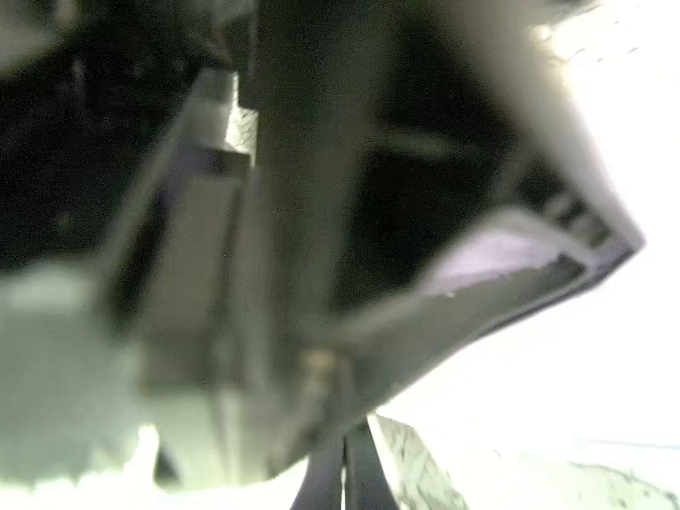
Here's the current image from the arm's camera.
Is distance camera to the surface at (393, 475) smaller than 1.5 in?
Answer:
Nope
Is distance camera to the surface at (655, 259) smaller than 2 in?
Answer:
Nope
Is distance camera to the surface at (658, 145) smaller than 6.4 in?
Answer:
Yep
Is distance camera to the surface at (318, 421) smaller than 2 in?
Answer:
Nope
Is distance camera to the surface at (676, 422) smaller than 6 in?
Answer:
Yep
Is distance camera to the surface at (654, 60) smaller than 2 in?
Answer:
Nope
